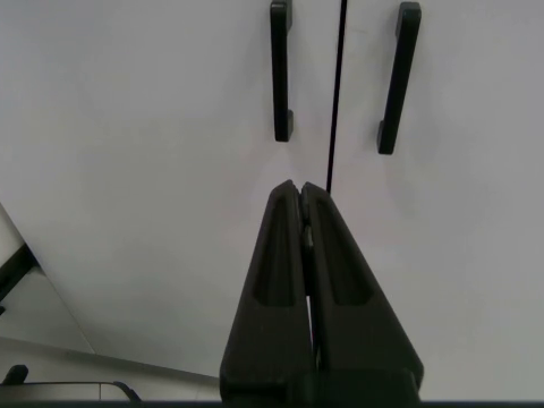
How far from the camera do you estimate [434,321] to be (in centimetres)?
41.6

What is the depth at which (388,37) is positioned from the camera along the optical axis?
0.245 meters

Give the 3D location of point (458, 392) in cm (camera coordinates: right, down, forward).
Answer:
(25.6, 26.0, 49.7)

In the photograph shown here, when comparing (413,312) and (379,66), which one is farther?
(413,312)

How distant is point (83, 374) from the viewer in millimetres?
668

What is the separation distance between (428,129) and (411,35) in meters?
0.082

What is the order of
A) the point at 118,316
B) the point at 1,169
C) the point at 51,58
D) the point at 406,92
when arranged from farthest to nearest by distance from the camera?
the point at 118,316 → the point at 1,169 → the point at 51,58 → the point at 406,92

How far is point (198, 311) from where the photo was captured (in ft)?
1.613

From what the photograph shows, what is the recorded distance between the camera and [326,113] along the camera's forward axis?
0.287 m

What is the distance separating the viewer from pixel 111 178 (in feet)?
1.218

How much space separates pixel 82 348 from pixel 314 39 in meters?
0.658

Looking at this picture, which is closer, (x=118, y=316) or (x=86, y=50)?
(x=86, y=50)

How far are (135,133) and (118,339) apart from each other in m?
0.410

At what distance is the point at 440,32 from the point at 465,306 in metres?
0.290

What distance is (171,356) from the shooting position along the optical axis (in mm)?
592

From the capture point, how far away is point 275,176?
33.0 centimetres

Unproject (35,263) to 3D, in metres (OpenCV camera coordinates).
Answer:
(-0.334, 0.084, 0.509)

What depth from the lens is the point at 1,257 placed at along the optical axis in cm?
46.6

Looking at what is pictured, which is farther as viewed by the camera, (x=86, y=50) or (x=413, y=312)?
(x=413, y=312)

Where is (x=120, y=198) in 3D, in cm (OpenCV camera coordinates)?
(-16.2, -0.5, 38.8)

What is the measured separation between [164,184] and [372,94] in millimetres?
212

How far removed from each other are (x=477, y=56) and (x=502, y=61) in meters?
0.017

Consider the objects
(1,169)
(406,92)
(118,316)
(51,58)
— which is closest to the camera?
(406,92)
